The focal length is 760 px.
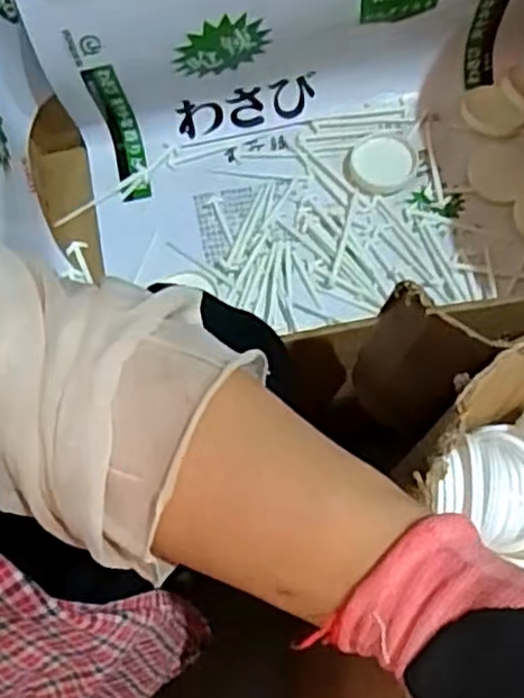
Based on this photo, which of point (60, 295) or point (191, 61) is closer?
point (60, 295)

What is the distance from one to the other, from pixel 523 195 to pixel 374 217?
0.178m

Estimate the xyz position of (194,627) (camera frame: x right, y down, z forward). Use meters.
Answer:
(-0.050, 0.208, 0.564)

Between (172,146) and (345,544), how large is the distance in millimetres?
762

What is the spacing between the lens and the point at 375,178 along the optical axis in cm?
93.4

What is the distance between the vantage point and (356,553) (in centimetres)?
27.0

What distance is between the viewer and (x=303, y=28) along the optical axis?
83.8cm

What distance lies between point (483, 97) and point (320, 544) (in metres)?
0.825

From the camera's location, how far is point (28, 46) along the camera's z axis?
78.9cm

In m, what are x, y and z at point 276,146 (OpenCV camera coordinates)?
(0.018, -0.253, 0.957)

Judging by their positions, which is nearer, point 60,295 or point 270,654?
point 60,295

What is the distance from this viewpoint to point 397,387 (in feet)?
1.717

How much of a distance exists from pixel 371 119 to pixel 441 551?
2.608ft

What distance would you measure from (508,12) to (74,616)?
84.9cm

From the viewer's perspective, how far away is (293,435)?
301 mm

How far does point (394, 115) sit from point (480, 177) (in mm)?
136

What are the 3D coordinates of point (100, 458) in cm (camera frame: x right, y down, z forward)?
(-6.2, 4.2, 28.9)

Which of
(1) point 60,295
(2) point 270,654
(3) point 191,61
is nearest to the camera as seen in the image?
(1) point 60,295

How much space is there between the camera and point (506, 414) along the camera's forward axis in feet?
1.849

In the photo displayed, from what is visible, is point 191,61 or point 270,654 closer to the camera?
point 270,654

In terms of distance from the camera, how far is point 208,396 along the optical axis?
0.298m

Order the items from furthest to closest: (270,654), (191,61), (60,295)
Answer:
(191,61) > (270,654) > (60,295)

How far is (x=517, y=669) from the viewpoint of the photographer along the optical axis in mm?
234
